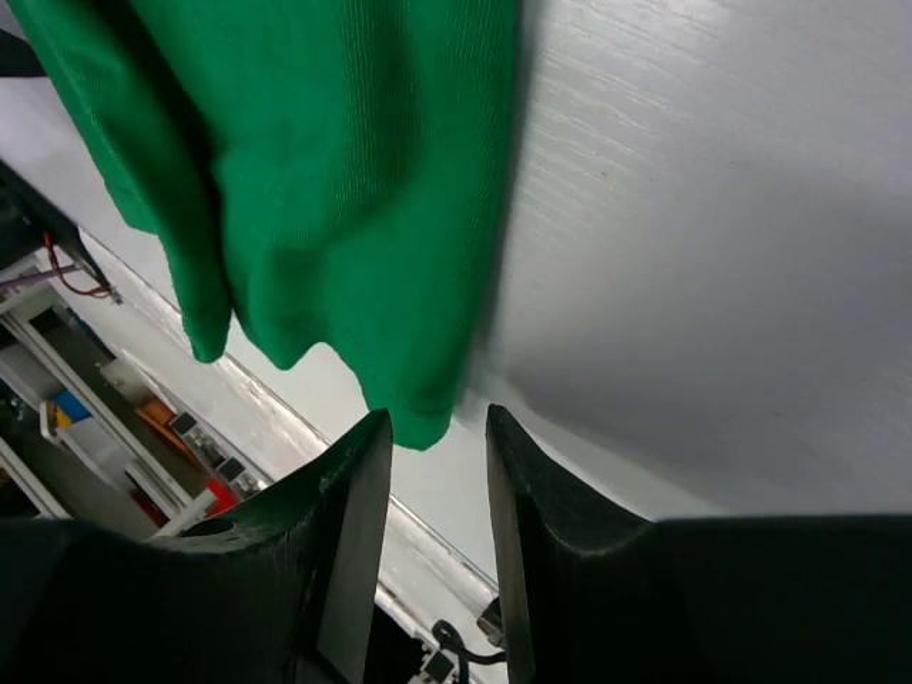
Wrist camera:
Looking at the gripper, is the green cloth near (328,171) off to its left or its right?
left
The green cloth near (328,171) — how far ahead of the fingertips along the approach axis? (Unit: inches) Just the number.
0.6
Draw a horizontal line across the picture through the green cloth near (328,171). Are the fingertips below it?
yes
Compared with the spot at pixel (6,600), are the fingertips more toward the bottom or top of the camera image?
top
